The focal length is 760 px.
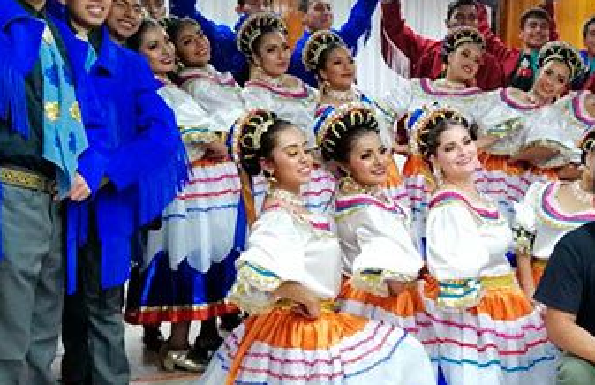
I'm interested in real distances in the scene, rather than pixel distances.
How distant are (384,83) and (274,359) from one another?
713cm

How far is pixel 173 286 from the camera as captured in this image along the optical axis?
3599mm

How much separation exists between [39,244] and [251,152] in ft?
2.31

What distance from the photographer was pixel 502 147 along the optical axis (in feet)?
12.9

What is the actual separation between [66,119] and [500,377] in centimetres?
169

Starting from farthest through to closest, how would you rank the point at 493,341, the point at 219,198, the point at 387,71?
the point at 387,71 > the point at 219,198 > the point at 493,341

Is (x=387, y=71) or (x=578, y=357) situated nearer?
(x=578, y=357)

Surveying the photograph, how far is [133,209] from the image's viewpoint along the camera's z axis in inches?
112

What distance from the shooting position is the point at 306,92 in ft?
12.8

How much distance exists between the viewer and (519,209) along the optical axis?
10.1 ft

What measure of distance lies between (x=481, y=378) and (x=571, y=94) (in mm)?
2036

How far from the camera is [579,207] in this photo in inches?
114

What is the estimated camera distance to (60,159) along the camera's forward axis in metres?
2.33

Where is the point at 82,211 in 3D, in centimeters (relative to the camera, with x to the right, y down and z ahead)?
(-70, 6, 263)

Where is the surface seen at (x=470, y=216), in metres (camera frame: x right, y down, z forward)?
(0.62, 0.09, 2.70)

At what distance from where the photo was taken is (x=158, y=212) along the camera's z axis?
2.90m

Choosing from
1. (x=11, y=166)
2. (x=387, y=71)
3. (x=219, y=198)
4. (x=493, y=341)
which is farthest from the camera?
(x=387, y=71)

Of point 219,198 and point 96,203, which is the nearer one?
point 96,203

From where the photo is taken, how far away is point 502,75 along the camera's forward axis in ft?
15.2

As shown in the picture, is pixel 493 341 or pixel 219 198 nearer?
pixel 493 341

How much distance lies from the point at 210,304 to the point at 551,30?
2.83 m

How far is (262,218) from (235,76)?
195cm

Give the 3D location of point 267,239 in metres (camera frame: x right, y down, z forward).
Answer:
(-0.09, 0.14, 2.35)
